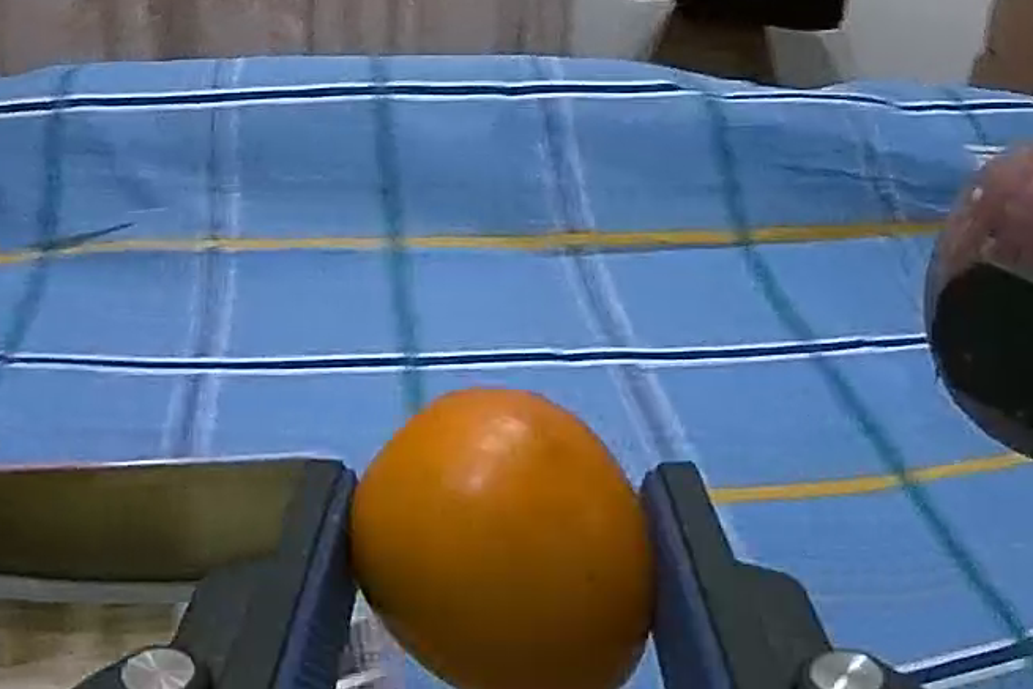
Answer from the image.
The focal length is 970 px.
Input: Can I get the width of the large orange @ (502, 551)?
Output: 3.2 centimetres
